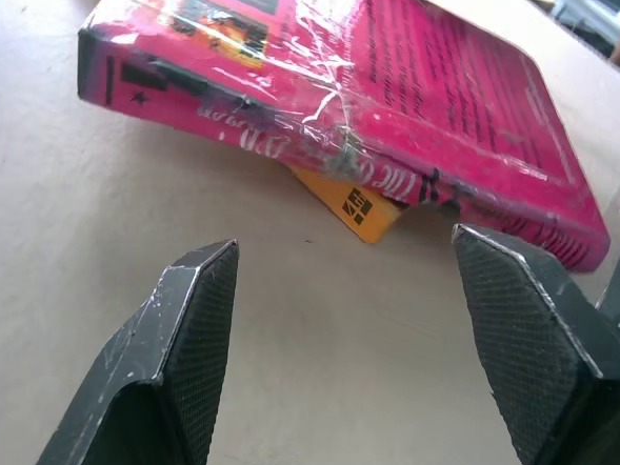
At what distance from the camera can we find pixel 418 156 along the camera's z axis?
0.167 m

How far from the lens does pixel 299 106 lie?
0.151m

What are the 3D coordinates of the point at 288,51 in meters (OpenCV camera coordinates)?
(-0.009, -0.074, 0.167)

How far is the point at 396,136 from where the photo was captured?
168 millimetres

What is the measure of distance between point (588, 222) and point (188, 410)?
208 mm

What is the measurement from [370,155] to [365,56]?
2.51 inches

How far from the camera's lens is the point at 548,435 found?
6.3 cm

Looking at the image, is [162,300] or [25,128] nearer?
[162,300]

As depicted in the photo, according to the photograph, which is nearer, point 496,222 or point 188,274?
point 188,274

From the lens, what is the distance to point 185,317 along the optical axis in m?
0.067

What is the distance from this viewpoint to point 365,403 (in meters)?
0.147

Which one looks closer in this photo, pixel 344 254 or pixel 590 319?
pixel 590 319

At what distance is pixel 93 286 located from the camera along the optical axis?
0.442 feet

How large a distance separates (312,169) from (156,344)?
0.109m

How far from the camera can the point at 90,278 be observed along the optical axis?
136mm

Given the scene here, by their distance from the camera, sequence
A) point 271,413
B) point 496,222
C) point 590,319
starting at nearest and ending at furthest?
point 590,319 < point 271,413 < point 496,222

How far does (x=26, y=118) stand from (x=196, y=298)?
14.1cm

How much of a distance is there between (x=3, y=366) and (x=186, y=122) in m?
0.091

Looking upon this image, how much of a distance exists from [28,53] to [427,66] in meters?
0.191

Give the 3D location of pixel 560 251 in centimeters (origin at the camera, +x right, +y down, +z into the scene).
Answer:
(12.1, 0.9, 20.0)

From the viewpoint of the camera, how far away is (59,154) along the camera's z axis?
0.158 m

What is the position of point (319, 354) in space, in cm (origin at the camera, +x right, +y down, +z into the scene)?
(0.3, 4.4, 15.1)

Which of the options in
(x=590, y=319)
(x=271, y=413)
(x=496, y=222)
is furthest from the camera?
(x=496, y=222)
